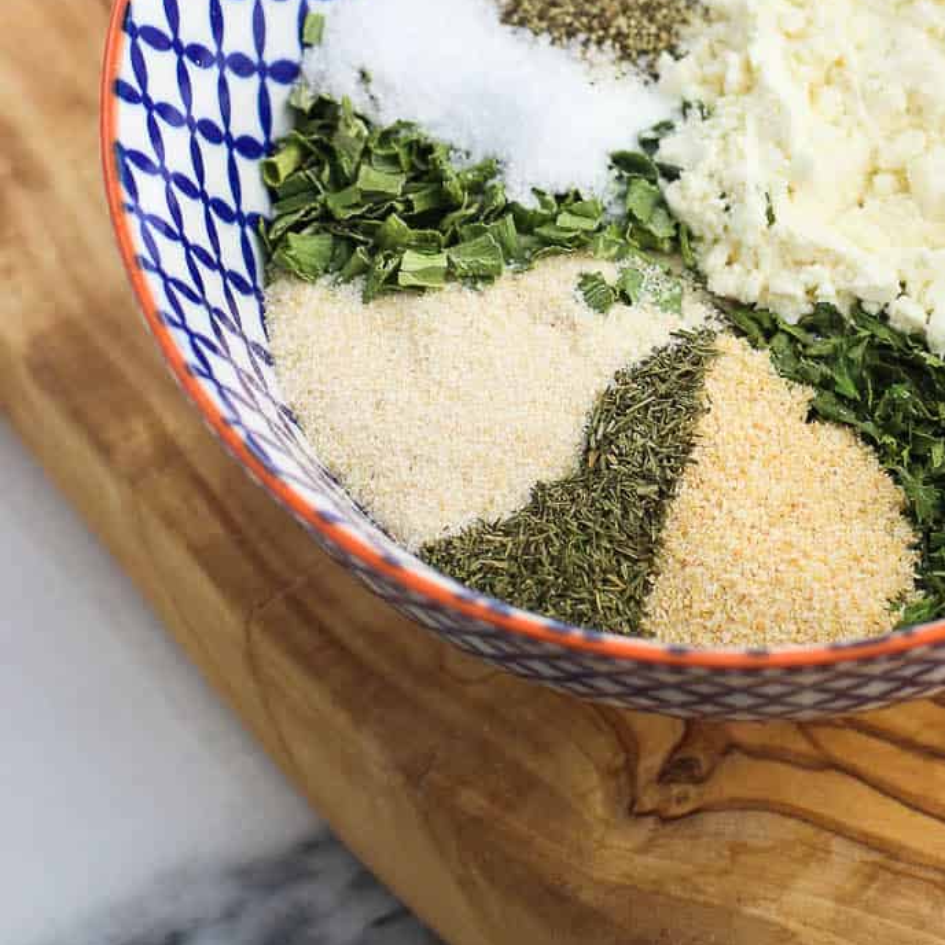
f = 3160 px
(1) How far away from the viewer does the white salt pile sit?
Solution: 33.8 centimetres
